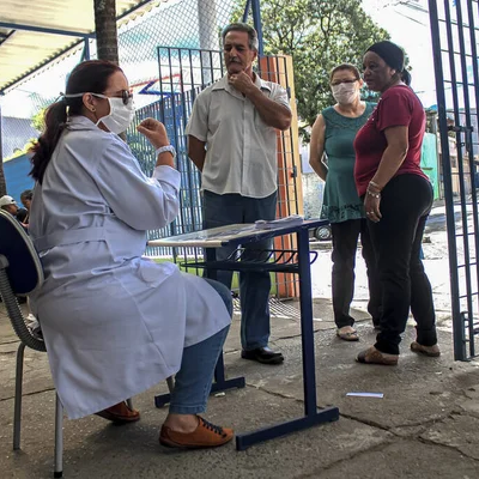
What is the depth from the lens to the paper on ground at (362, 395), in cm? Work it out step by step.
Edge pixels: (345, 394), (383, 395)
Actual size across the view ≈ 18.6 cm
Size in pixels = √((383 − 345)² + (395 − 394)²) = 38 px
Focal length ≈ 620 px
Distance = focal length × actual size / size in pixels = 620 × 18.6 / 38 = 303.5 cm
